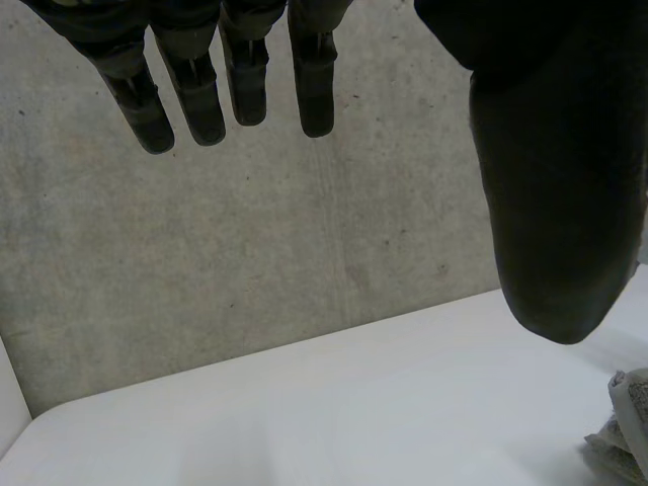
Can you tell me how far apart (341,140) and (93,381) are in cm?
60.0

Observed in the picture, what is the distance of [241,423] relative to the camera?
551 millimetres

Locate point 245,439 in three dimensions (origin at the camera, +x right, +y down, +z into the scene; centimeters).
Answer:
(-10.4, 25.5, 51.9)

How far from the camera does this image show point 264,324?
73.4 cm

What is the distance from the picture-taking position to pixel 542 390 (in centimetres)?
51.4

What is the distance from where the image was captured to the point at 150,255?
0.663 m

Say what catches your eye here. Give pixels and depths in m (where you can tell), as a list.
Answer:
- white table (355, 405): 0.551 m
- grey towel (629, 424)
- grey wall (253, 253): 0.706 m

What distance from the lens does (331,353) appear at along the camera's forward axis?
0.696 meters

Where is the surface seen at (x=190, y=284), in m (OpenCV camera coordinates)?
(-0.232, 0.065, 0.688)

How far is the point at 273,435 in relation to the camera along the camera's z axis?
52.0 centimetres

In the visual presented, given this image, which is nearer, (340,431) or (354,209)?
(340,431)

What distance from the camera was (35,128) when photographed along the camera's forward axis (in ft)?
1.933

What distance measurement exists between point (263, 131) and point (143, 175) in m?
0.209

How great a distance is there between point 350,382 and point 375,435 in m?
0.118

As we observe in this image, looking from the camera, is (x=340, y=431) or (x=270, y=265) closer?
(x=340, y=431)

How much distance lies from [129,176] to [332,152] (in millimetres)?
340

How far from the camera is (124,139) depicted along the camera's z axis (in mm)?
621
